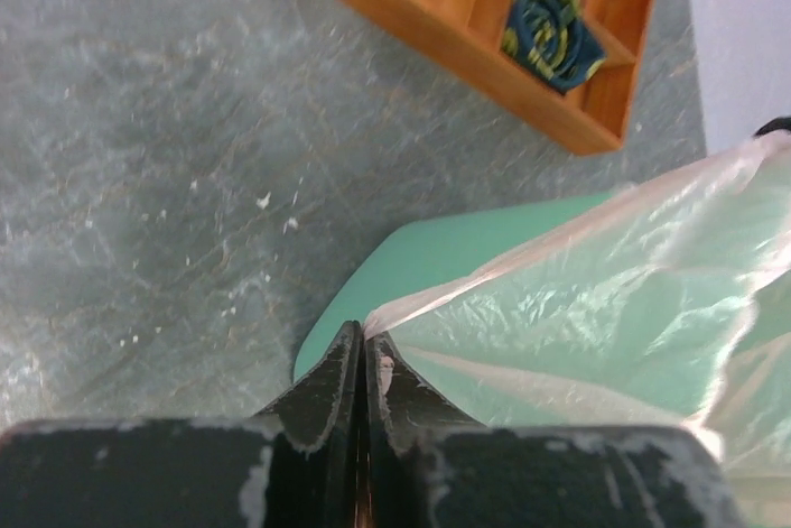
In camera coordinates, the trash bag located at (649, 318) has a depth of 15.2 cm.
